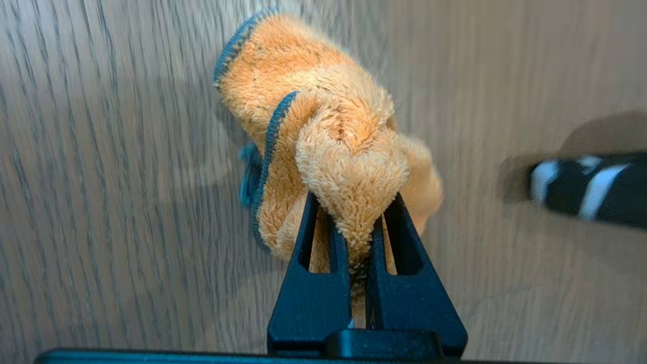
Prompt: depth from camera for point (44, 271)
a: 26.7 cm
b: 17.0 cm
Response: b

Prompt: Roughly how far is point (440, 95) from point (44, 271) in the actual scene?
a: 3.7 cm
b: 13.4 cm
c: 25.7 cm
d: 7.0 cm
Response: c

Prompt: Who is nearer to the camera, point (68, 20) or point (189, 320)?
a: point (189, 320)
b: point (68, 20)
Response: b

